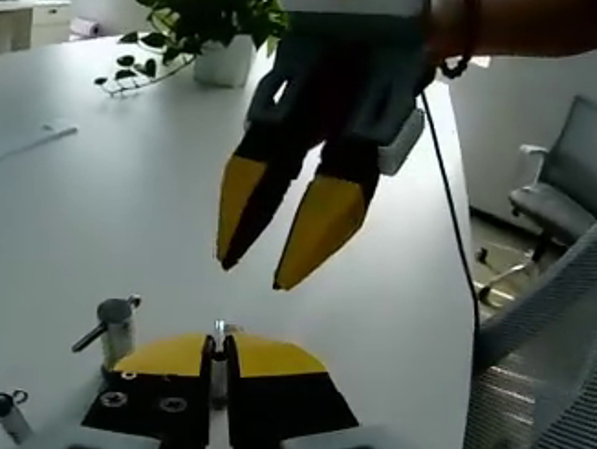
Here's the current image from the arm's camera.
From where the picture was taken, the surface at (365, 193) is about 16.0 cm away.
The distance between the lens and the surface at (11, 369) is 19.2 cm.
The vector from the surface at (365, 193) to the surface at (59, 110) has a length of 58.6 cm.
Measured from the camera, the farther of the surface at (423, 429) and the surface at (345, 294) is the surface at (345, 294).
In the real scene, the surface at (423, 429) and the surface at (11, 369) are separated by 28.6 cm, point to point.
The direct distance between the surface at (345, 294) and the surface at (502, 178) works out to 226.7 cm.
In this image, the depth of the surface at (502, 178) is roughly 221.0 cm.
